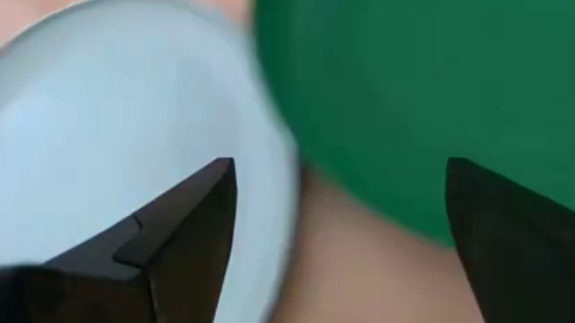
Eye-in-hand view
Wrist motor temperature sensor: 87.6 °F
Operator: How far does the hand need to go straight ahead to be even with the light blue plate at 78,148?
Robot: I'd say 6.0 inches.
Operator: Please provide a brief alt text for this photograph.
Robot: A blurry close view of a light blue plate and a green plate beneath two dark gripper fingers.
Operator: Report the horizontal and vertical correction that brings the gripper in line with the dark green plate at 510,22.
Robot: Slide 3.4 inches to the right and 0.8 inches up.
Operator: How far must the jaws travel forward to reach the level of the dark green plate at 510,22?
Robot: About 4.6 inches along the axis.
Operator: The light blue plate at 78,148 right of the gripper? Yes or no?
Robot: No.
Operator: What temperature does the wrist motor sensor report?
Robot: The wrist motor sensor reports a temperature of 87.6 °F.
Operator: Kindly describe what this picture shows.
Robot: The picture shows a pale blue round plate on the left and a green round plate at the upper right, resting on a tan or pinkish surface, with the dark fingers of a gripper in the foreground.
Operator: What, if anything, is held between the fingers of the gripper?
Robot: Nothing appears to be held.
